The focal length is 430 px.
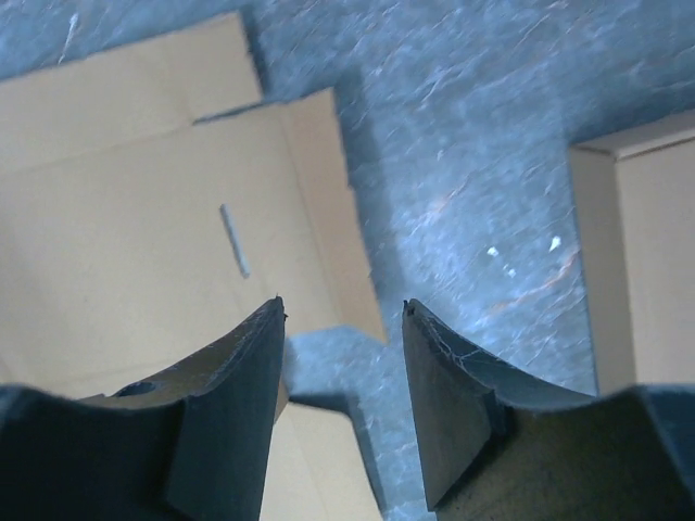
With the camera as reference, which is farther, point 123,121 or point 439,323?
point 123,121

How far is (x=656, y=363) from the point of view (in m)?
0.286

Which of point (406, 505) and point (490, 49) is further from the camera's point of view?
point (406, 505)

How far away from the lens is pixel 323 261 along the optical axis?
0.335 metres

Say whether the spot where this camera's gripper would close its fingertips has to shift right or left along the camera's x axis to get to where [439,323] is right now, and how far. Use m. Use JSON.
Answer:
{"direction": "right", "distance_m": 0.027}

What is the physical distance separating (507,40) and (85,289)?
0.373m

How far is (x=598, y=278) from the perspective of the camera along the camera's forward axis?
308 mm

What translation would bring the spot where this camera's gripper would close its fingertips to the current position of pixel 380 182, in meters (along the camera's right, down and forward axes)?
(0.026, -0.075, 0.163)

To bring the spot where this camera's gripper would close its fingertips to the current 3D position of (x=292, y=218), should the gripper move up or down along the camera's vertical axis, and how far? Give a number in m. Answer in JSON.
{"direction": "up", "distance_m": 0.050}

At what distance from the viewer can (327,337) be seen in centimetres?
35.8

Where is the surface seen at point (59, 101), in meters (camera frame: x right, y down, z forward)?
(-0.206, -0.115, 0.299)

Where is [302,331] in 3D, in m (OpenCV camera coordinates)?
(-0.038, 0.059, 0.357)

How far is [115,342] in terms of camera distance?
1.201ft

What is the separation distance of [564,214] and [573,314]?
8.7cm

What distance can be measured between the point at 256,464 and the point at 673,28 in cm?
35.2

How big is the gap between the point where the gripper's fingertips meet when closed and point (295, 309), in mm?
206

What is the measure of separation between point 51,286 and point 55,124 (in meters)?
0.133

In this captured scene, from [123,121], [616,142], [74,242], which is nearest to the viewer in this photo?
[616,142]

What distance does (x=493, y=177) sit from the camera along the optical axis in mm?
309

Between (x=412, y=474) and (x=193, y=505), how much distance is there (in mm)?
388

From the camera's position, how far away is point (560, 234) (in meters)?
0.322

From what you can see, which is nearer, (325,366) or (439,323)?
(439,323)

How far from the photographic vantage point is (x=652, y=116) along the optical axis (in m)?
0.291

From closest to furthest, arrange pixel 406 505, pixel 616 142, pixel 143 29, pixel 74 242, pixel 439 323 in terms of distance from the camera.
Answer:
pixel 439 323, pixel 616 142, pixel 143 29, pixel 74 242, pixel 406 505

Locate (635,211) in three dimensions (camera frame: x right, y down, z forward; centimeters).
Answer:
(17.2, -3.0, 25.1)

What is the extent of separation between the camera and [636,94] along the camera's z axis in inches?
11.29

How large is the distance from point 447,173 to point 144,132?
0.222 metres
